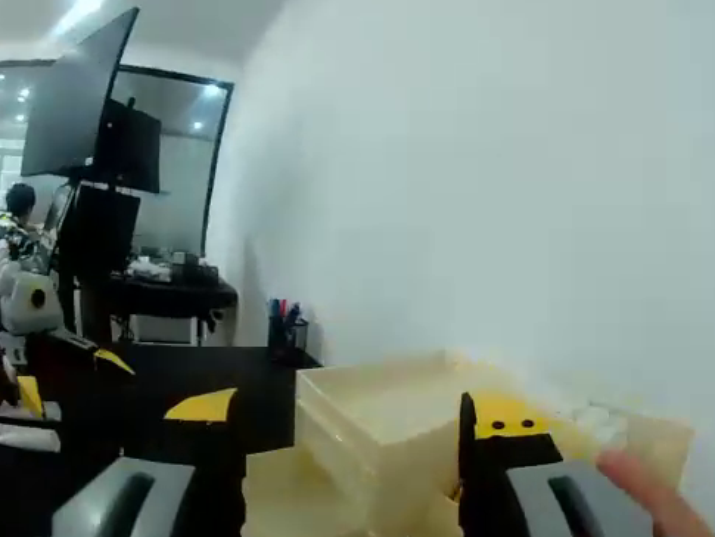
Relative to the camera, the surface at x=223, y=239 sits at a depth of 1706 millimetres.
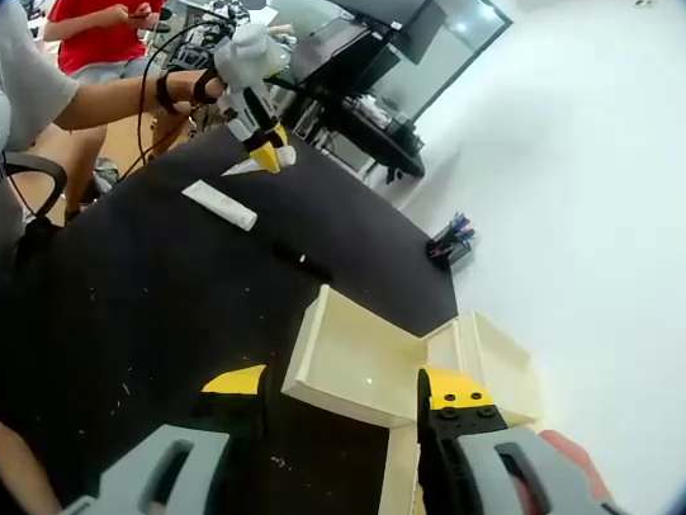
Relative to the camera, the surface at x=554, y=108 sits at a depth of 591 millimetres.
